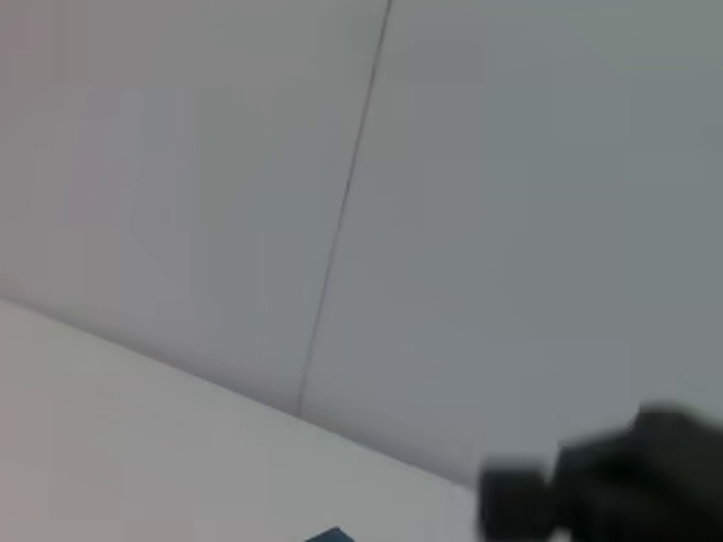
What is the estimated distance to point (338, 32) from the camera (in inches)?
38.47

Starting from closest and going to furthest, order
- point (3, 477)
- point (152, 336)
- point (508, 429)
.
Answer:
point (3, 477)
point (508, 429)
point (152, 336)

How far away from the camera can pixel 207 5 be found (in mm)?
1044

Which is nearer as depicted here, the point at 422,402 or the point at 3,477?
the point at 3,477

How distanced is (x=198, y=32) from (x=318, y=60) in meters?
0.114

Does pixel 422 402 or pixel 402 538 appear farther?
pixel 422 402

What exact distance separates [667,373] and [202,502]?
0.286m

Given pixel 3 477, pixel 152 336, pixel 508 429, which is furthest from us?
pixel 152 336

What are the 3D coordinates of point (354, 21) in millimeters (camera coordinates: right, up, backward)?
(-5, 176, -970)

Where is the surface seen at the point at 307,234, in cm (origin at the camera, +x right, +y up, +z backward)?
(-3.9, 2.6, -99.1)

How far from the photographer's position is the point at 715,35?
815 mm

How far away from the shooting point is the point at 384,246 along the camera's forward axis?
953 mm

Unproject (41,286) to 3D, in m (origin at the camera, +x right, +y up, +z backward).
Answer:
(-0.253, -0.012, -1.130)

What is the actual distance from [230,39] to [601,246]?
1.118 ft

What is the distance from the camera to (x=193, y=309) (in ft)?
3.438

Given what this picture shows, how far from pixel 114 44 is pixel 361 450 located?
386 millimetres

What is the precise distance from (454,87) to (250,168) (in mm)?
181

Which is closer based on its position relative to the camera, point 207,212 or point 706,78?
point 706,78

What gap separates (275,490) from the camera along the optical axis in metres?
0.809

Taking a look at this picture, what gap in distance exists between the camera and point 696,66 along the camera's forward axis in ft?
2.697

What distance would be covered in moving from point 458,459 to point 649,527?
1.561ft

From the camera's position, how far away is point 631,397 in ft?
2.774

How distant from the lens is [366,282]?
0.961m
